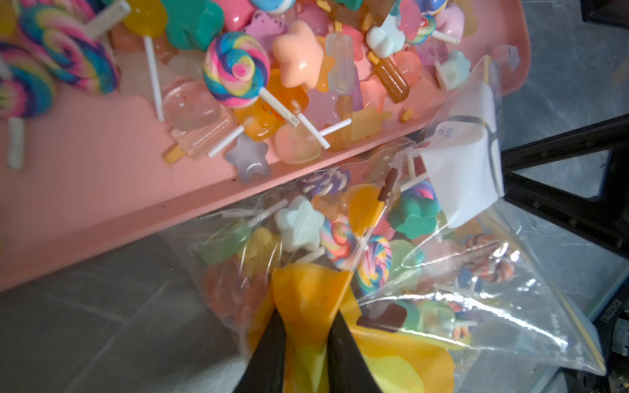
Hey, is the hand aimed at the pink tray seen at (x=97, y=193) to within about 1.8 inches? Reply YES or NO.
NO
Given the gripper's current pointing direction, how far ahead of the fingertips is the pink tray seen at (x=97, y=193), in inches?
approximately 0.6 inches
